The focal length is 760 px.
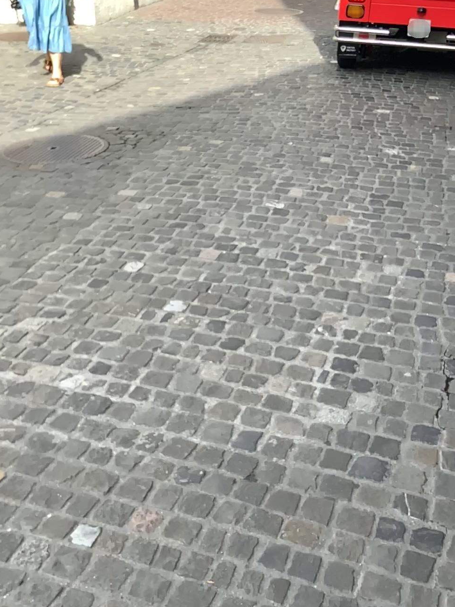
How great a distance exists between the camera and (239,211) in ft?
13.2

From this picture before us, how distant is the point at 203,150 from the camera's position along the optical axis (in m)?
4.93

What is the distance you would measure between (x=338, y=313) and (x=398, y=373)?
0.47 metres

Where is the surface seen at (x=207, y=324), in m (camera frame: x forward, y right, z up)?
(2.99, -0.08, -0.08)

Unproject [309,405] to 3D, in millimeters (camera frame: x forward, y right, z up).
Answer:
(2521, 275, -340)

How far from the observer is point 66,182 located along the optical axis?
451cm

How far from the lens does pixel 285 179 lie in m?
4.45

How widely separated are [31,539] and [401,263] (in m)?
2.15

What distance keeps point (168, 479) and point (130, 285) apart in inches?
49.5

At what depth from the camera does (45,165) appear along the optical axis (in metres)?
4.84

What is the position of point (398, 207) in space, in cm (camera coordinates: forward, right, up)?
(410, 93, 52)

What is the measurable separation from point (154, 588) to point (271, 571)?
29 centimetres

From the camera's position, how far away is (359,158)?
4.79 meters

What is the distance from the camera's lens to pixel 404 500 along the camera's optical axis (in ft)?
6.93

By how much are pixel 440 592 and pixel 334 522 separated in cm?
33

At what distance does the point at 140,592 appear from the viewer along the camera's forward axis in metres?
1.84

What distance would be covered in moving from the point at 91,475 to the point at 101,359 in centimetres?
62

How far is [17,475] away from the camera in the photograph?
2.22m
